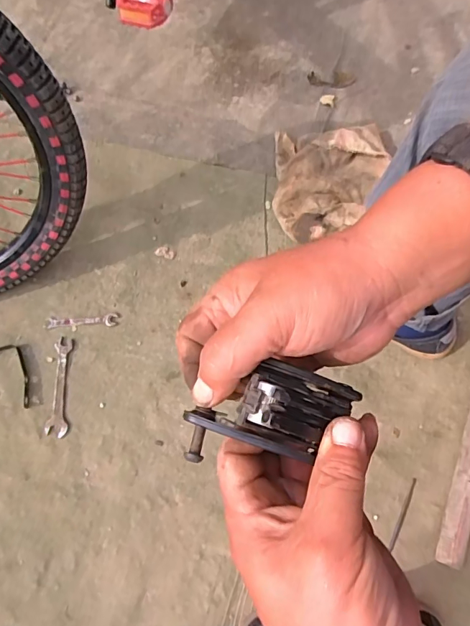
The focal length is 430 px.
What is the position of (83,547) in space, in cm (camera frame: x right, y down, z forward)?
(-21.0, 32.4, 60.0)

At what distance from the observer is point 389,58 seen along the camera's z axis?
0.91m

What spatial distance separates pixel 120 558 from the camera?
599 mm

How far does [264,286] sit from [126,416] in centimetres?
51.2

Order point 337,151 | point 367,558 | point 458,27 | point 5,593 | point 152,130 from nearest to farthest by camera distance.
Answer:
1. point 367,558
2. point 5,593
3. point 337,151
4. point 152,130
5. point 458,27

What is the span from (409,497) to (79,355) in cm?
54.5

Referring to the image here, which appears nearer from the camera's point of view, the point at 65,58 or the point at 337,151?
the point at 337,151

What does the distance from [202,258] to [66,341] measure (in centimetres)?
25.9

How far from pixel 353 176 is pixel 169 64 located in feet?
1.47

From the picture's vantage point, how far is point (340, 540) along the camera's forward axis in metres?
0.18

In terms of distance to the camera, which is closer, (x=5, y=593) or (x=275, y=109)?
(x=5, y=593)

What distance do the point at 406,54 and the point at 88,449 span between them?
970 millimetres

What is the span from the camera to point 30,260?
65.8cm

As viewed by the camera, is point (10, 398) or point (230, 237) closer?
point (10, 398)

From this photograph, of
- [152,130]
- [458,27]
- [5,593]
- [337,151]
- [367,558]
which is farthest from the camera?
[458,27]

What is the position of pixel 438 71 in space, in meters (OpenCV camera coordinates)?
(0.406, -0.482, 0.866)

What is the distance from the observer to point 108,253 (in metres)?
0.74

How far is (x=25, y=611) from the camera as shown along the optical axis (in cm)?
57.3

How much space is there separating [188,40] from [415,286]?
0.89 metres

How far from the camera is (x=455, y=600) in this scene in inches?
23.48

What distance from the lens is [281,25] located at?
939mm

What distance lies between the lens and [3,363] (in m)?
0.67

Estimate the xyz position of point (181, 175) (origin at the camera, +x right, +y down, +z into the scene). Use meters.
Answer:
(-0.097, -0.250, 0.789)
